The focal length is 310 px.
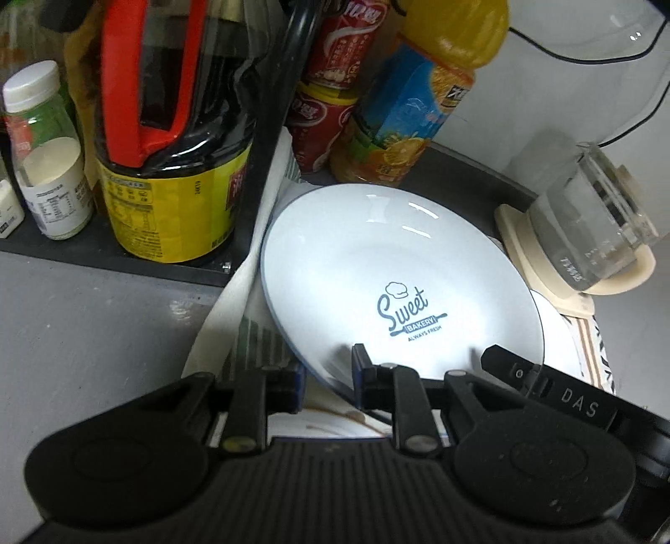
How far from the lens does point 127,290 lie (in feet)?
0.627

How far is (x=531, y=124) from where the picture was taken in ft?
1.043

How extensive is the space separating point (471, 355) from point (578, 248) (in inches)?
9.09

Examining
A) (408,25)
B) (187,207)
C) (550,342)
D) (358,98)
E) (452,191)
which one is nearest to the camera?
(187,207)

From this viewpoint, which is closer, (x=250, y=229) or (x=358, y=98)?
(x=250, y=229)

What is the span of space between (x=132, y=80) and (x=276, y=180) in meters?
0.128

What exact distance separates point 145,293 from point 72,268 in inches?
2.75

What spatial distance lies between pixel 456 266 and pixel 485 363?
0.278 ft

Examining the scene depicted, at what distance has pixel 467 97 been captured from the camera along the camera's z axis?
0.297 metres

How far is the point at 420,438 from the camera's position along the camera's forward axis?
62 mm

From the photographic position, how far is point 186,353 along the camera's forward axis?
18.8 centimetres

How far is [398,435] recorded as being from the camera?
64 mm

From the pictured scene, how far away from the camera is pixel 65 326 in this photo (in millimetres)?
160

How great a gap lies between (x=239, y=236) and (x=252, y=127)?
0.203 ft

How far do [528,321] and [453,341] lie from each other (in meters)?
0.059

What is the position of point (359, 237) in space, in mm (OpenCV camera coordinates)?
(21, -30, 222)

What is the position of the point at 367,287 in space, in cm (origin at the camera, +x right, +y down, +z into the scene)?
(2.5, 0.5, 20.7)

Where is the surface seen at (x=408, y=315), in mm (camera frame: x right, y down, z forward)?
(52, 24, 204)

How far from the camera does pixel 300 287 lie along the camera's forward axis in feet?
0.600

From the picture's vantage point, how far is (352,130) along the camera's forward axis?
0.884ft

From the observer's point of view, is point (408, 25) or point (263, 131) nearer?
point (263, 131)

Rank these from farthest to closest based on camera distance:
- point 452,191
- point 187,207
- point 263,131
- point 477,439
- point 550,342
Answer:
point 452,191
point 550,342
point 187,207
point 263,131
point 477,439

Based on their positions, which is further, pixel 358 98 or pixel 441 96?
pixel 358 98
